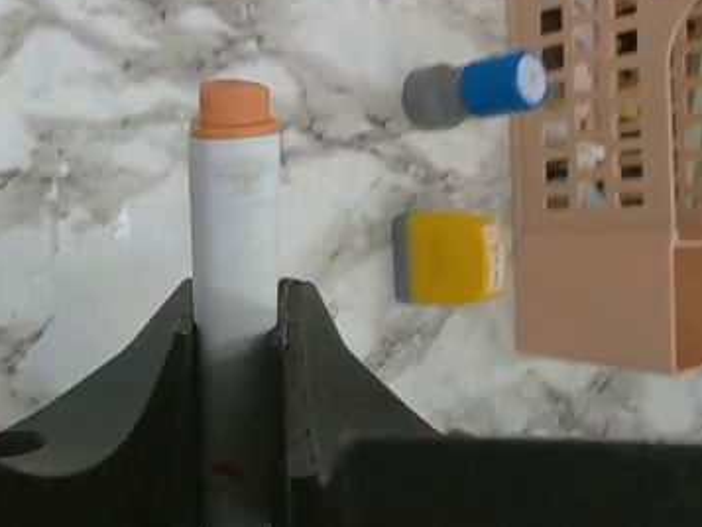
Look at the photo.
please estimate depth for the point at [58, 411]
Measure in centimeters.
Roughly 8.4 centimeters.

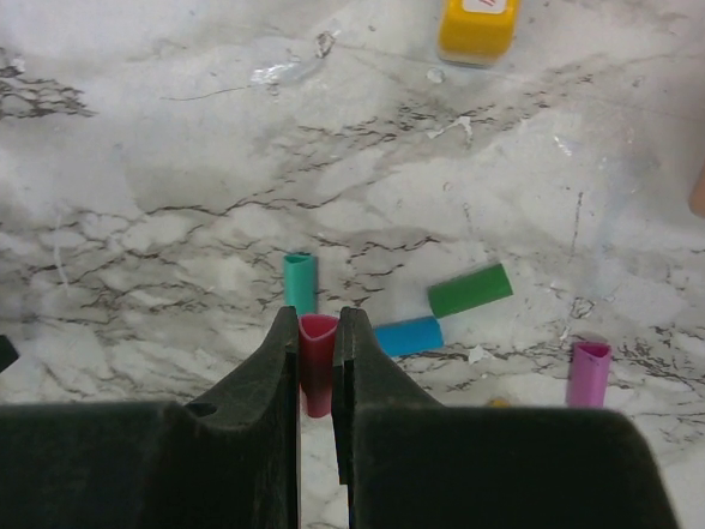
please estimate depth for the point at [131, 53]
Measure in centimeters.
Roughly 18.2 centimeters.

